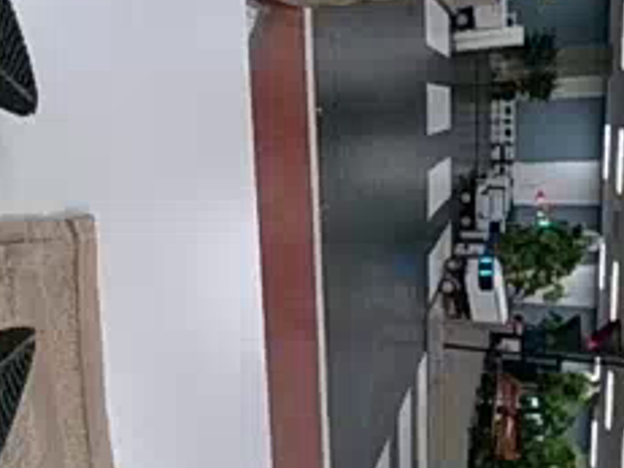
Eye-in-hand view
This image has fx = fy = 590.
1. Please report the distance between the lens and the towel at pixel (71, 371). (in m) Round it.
approx. 0.25m
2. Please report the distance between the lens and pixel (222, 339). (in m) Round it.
approx. 0.39m
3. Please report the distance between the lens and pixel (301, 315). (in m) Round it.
approx. 2.93m
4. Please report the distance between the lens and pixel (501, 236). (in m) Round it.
approx. 9.27m
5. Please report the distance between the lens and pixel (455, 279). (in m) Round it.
approx. 7.60m
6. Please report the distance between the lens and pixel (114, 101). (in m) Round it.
approx. 0.28m
